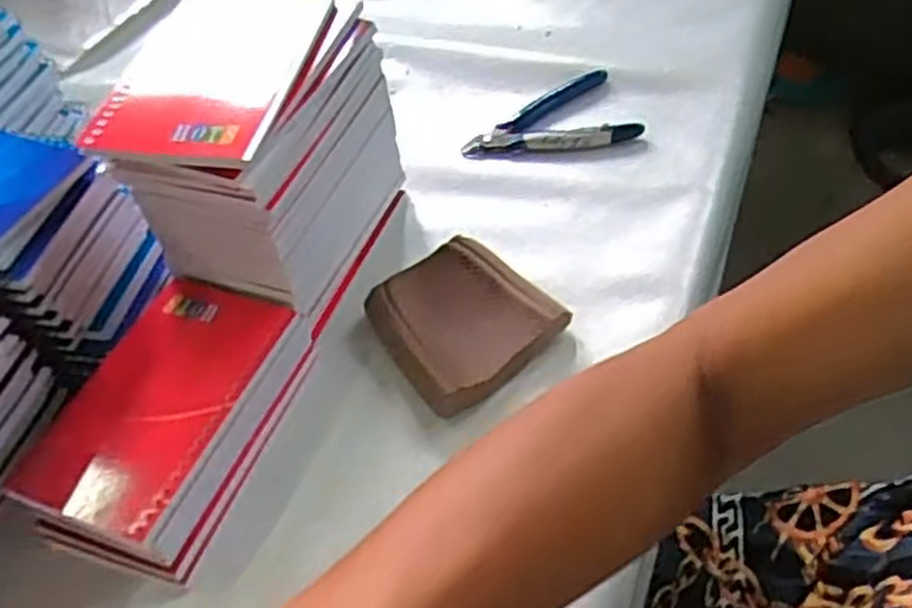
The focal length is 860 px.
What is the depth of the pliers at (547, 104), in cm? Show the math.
Opposite edges: (462, 153), (645, 127)
True span across the view ~ 12.4 cm
Span in the image = sqrt((645 - 462)**2 + (153 - 127)**2) = 185 px
Distance from the camera = focal length * true span / span in the image = 860 * 12.4 / 185 = 57.6 cm
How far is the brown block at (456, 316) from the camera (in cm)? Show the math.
Opposite edges: (416, 393), (541, 289)
True span across the view ~ 8.9 cm
Span in the image = sqrt((541 - 416)**2 + (393 - 289)**2) = 163 px
Distance from the camera = focal length * true span / span in the image = 860 * 8.9 / 163 = 47.0 cm
